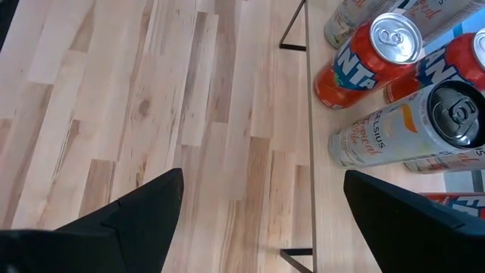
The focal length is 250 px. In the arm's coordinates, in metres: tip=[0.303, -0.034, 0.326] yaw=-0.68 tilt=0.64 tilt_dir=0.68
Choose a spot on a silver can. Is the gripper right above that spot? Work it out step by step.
Silver can: pixel (356, 11)
Spot straight below the gripper: (222, 196)
Gap right in the picture: about 0.143 m
Gap up in the picture: about 0.215 m
Picture right, in the arm's axes = (cos(yaw), sin(yaw)) = (cos(-0.68), sin(-0.68)) = (0.778, -0.629)
Picture up, in the arm's axes = (-sin(yaw), cos(yaw)) = (0.629, 0.778)
Move = gap right * picture right + gap up * picture up = 0.143 * (0.778, -0.629) + 0.215 * (0.629, 0.778) = (0.246, 0.077) m
Target = tip + move = (0.303, -0.034) + (0.246, 0.077) = (0.549, 0.043) m
Length of the move = sqrt(0.246^2 + 0.077^2) = 0.258 m
Lined up (within 0.02 m)? 0.258 >= 0.02, so no
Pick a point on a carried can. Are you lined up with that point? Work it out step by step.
Carried can: pixel (428, 126)
Spot straight below the gripper: (222, 196)
Gap right in the picture: about 0.132 m
Gap up in the picture: about 0.044 m
Picture right, in the arm's axes = (cos(yaw), sin(yaw)) = (cos(-0.68), sin(-0.68)) = (0.778, -0.629)
Picture up, in the arm's axes = (-sin(yaw), cos(yaw)) = (0.629, 0.778)
Move = gap right * picture right + gap up * picture up = 0.132 * (0.778, -0.629) + 0.044 * (0.629, 0.778) = (0.130, -0.049) m
Target = tip + move = (0.303, -0.034) + (0.130, -0.049) = (0.433, -0.083) m
Length of the move = sqrt(0.130^2 + (-0.049)^2) = 0.139 m
Lined up (within 0.02 m)? 0.139 >= 0.02, so no
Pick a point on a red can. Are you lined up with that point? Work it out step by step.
Red can: pixel (455, 61)
Spot straight below the gripper: (222, 196)
Gap right in the picture: about 0.223 m
Gap up in the picture: about 0.131 m
Picture right, in the arm's axes = (cos(yaw), sin(yaw)) = (cos(-0.68), sin(-0.68)) = (0.778, -0.629)
Picture up, in the arm's axes = (-sin(yaw), cos(yaw)) = (0.629, 0.778)
Move = gap right * picture right + gap up * picture up = 0.223 * (0.778, -0.629) + 0.131 * (0.629, 0.778) = (0.256, -0.038) m
Target = tip + move = (0.303, -0.034) + (0.256, -0.038) = (0.559, -0.072) m
Length of the move = sqrt(0.256^2 + (-0.038)^2) = 0.259 m
Lined up (within 0.02 m)? 0.259 >= 0.02, so no
